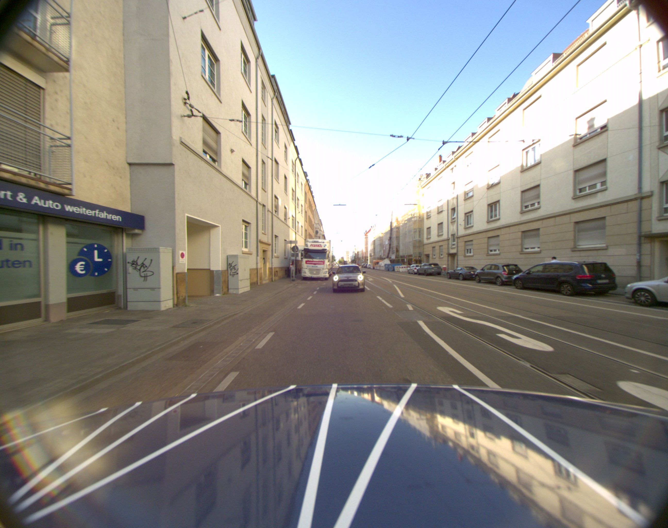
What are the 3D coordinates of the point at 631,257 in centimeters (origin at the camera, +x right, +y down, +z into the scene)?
(1496, -46, 1185)

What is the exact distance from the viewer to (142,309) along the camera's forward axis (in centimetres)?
683

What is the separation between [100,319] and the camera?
6.38 m

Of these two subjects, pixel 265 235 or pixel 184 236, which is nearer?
pixel 184 236

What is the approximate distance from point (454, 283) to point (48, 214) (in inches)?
759

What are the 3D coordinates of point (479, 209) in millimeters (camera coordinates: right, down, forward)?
(15035, -5982, 24498)

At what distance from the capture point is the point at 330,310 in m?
8.10

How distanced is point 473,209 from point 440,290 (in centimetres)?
1713

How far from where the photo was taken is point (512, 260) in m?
19.8

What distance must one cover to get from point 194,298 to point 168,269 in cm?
358

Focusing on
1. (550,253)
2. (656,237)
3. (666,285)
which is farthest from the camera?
(550,253)

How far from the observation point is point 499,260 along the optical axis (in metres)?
21.5

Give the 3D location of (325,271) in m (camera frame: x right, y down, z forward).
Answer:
(-0.83, 0.43, 20.96)

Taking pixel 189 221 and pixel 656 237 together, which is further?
pixel 656 237

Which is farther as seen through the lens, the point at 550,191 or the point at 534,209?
the point at 534,209

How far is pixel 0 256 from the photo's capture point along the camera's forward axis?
464 cm

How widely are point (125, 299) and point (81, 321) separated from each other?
1313 millimetres

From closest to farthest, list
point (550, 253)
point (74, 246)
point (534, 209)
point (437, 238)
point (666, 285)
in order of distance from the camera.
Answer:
point (74, 246) < point (666, 285) < point (550, 253) < point (534, 209) < point (437, 238)

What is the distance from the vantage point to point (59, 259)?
5.53 meters

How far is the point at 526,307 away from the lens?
26.7ft

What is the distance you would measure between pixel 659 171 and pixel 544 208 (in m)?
5.96

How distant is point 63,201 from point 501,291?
17536 mm

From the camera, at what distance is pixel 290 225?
25.7 m
